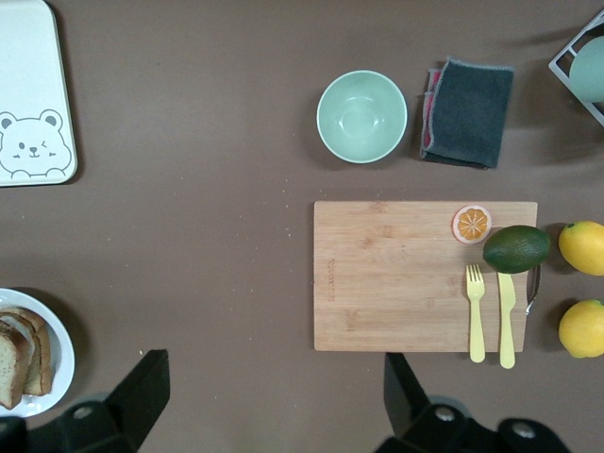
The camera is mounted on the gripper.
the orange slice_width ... 0.06 meters.
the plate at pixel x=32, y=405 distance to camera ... 0.61 meters.
